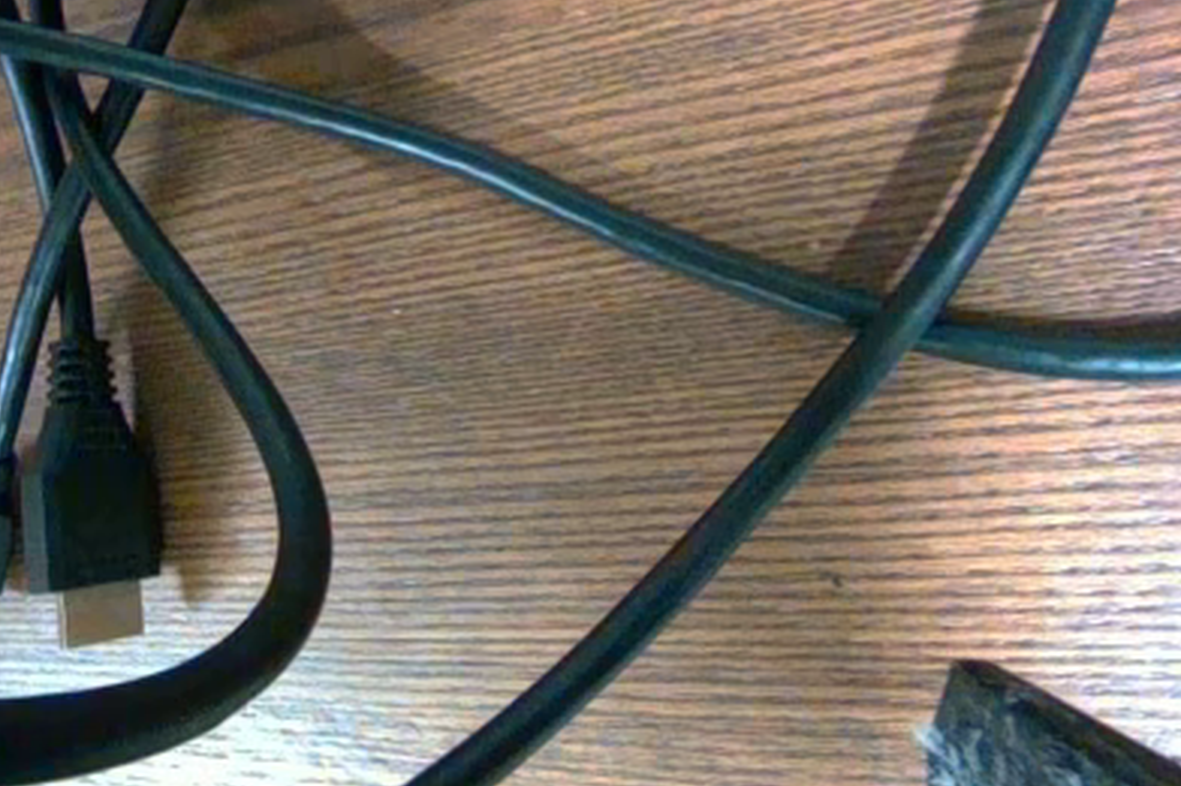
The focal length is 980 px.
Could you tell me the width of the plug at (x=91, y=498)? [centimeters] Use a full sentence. Side to side, the width of the plug at (x=91, y=498) is about 2.2 cm.
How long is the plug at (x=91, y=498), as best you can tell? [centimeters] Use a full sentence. The overall length of the plug at (x=91, y=498) works out to 5.3 cm.
